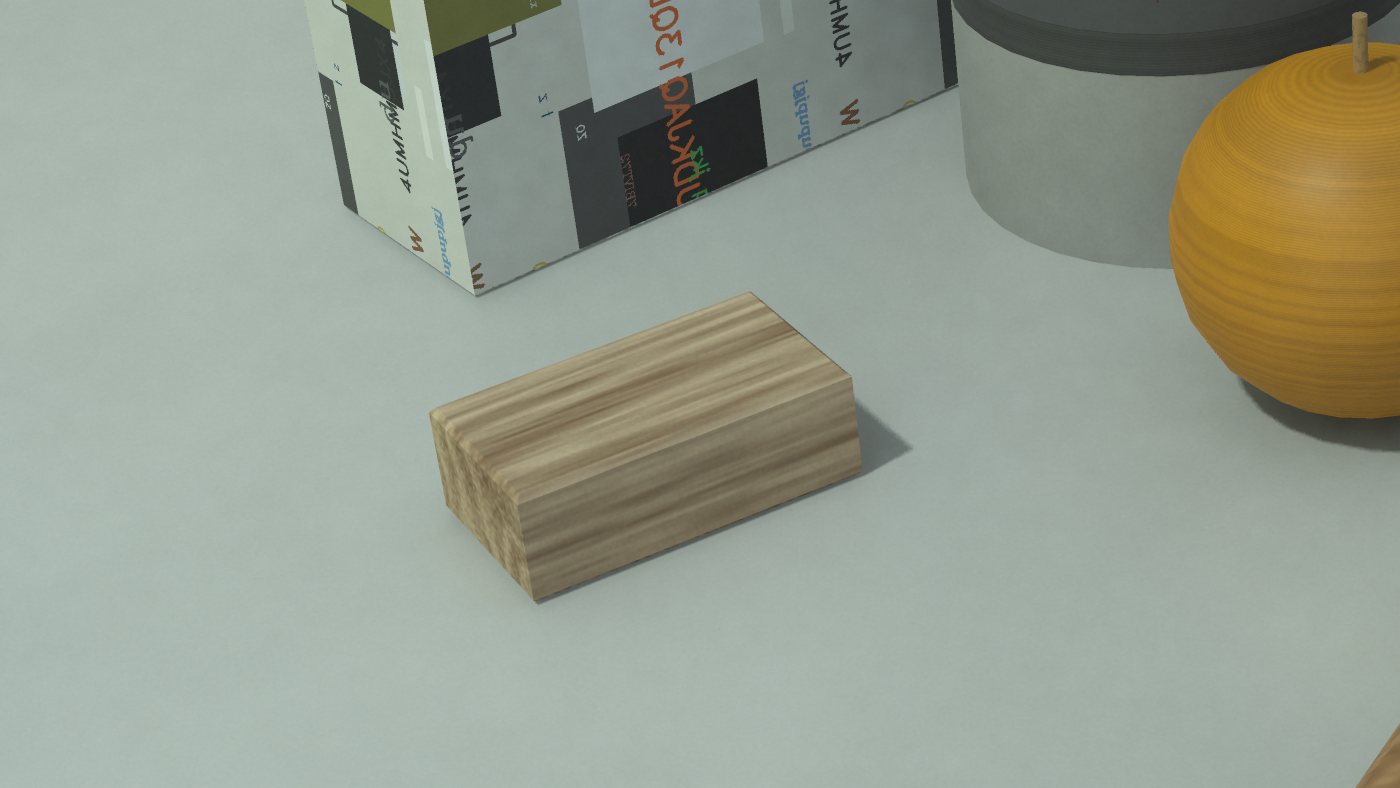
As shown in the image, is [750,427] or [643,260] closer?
[750,427]

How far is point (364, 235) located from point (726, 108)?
0.250 feet

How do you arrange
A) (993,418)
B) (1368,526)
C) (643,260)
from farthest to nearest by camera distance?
(643,260), (993,418), (1368,526)

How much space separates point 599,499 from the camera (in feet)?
1.942

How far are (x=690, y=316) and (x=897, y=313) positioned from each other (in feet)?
0.169

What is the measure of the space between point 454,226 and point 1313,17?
164mm

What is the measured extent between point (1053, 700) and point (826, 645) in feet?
0.132

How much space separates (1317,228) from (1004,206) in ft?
0.363

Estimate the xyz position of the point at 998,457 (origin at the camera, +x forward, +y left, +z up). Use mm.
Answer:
(617, -51, -11)

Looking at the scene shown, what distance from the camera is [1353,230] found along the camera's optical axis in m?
0.576

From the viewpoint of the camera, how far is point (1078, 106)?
652mm

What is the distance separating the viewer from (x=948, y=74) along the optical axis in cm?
73.2

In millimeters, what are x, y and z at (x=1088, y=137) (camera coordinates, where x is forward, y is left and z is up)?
(655, -71, 47)

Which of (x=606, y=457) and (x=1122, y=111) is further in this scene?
(x=1122, y=111)

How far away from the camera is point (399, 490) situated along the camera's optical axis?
0.630m

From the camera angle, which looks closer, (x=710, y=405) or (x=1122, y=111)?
(x=710, y=405)

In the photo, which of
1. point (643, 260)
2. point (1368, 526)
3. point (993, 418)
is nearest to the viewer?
point (1368, 526)

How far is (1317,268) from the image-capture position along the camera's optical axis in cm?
57.9

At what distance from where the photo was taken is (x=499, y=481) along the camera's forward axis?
1.936ft

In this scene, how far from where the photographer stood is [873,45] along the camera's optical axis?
71.7cm

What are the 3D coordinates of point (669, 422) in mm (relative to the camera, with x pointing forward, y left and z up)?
(598, 5, -5)

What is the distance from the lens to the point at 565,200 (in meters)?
0.687

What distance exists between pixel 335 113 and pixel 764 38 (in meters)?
0.086
